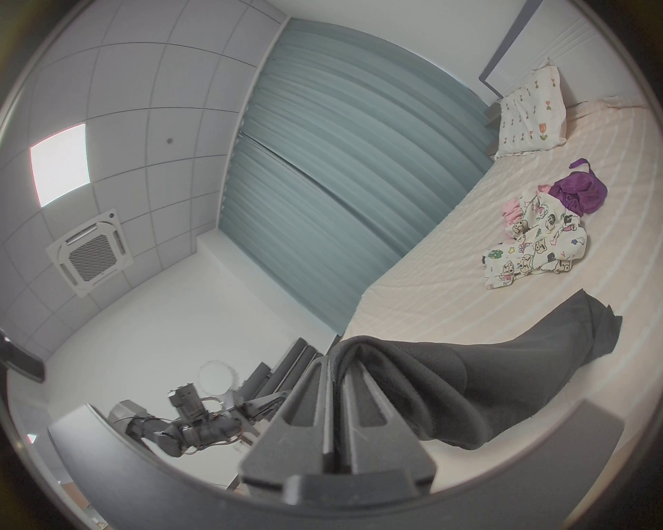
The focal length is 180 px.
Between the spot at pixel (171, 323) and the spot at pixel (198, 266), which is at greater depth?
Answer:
the spot at pixel (198, 266)
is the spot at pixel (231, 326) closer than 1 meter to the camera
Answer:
nope
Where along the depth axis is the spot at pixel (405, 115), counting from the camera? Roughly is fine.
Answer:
1.2 meters
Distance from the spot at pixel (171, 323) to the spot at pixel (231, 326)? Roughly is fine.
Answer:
0.9 meters
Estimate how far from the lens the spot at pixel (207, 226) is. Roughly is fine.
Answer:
2.7 meters
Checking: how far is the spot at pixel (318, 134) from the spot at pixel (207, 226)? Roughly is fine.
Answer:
2.4 meters
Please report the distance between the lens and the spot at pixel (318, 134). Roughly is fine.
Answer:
1.6 meters
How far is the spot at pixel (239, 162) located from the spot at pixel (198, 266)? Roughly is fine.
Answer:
1.9 meters
